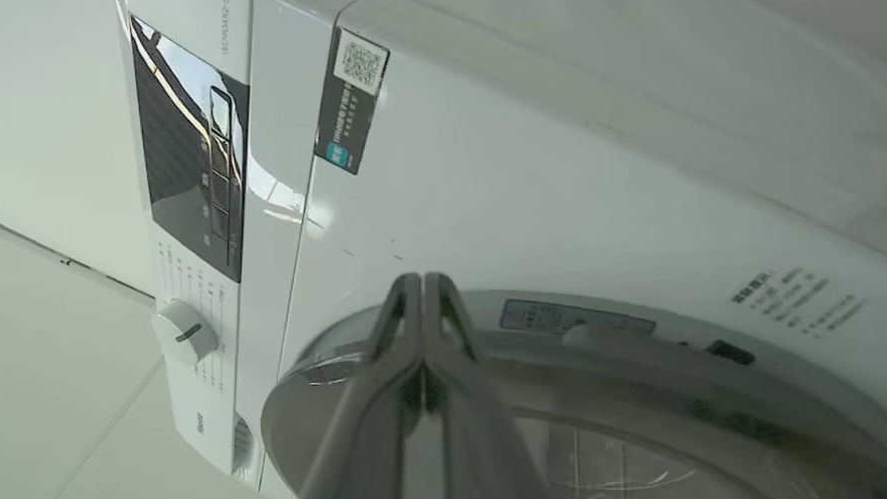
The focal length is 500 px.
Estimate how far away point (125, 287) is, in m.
1.56
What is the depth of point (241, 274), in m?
0.34
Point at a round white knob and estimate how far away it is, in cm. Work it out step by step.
Pixel: (186, 339)
Edge pixels: (163, 308), (201, 359)
Size in pixels = √((201 − 163)² + (359 − 308)²) = 64 px
Actual size ≈ 5.2 cm
Depth = focal length × actual size ÷ size in pixels = 500 × 5.2 ÷ 64 = 40.6 cm
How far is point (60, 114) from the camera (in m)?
1.15
